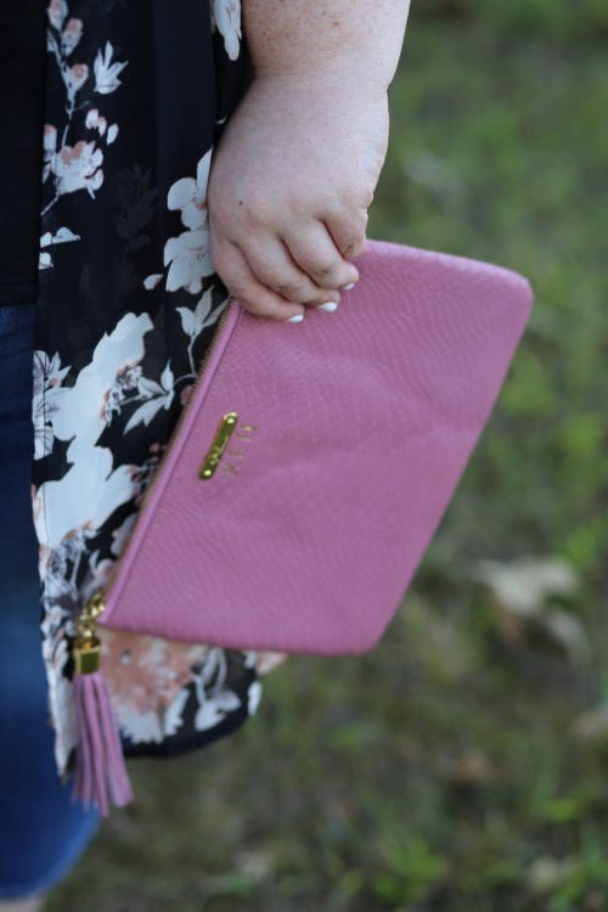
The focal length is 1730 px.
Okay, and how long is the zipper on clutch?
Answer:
Roughly 221 mm.
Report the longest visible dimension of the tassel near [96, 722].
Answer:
Roughly 122 mm at its longest.
